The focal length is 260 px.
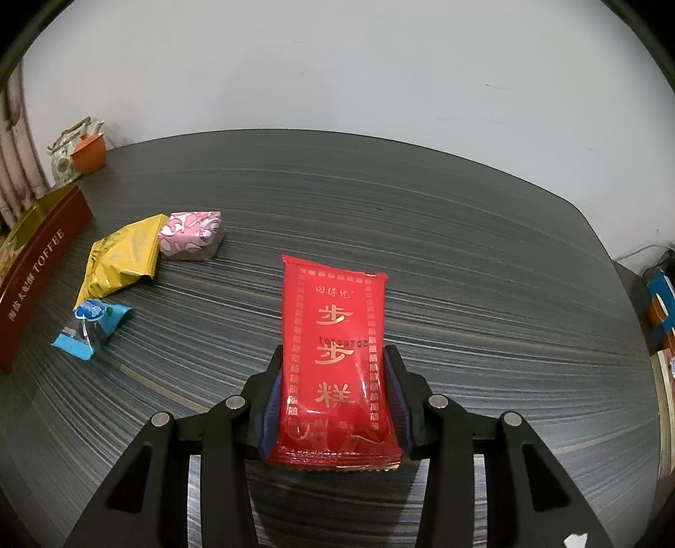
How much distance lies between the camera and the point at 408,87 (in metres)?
0.263

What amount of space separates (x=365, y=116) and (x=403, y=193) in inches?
6.06

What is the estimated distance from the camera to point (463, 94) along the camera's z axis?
0.246 meters

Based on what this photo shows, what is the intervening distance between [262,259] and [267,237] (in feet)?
0.078

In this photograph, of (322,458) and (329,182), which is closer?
(322,458)

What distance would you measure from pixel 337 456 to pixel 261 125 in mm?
431

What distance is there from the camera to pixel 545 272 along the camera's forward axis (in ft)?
0.666

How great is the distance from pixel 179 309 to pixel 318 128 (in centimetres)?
32.3

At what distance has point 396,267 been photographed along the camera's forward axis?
0.189 meters

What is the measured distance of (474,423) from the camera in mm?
67

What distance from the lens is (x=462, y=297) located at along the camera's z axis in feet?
0.575

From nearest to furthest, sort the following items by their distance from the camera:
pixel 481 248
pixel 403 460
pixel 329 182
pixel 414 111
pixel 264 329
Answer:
pixel 403 460 < pixel 264 329 < pixel 481 248 < pixel 329 182 < pixel 414 111

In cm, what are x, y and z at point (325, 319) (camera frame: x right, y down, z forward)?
(-0.4, 1.6, 12.0)

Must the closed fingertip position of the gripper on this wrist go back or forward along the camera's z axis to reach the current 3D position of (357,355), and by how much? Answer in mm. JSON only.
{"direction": "back", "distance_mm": 19}

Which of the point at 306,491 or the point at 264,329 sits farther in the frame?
the point at 264,329

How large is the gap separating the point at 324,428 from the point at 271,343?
68mm

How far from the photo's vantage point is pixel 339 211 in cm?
22.7

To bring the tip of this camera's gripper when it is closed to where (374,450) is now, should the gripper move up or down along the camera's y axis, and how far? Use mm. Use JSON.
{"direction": "down", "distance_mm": 28}

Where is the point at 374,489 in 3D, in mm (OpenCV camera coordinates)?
(20, 100, 98)

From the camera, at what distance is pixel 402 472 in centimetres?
10.4

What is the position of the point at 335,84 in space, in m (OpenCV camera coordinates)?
(0.001, -0.276, 0.281)

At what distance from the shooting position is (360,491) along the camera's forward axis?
97mm

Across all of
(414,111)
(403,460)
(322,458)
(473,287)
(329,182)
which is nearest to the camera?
(322,458)

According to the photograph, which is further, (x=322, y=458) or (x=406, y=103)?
(x=406, y=103)

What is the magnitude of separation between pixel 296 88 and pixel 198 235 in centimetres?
28.2

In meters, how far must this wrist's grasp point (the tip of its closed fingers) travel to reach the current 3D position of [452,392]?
0.073

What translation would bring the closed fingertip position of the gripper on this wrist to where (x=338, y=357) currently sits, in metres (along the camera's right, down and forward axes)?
(0.001, -0.005, -0.020)
